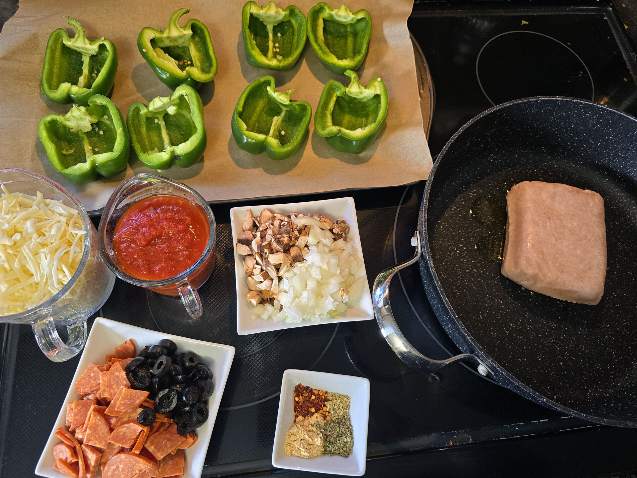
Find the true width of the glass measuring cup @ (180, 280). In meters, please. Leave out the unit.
0.115
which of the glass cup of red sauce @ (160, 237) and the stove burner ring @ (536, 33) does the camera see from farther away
stove burner ring
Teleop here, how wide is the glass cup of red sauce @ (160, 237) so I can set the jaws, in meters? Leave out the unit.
0.113
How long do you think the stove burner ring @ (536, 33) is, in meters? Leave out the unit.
0.150
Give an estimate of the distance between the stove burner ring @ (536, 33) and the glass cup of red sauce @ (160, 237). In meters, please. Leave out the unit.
0.571
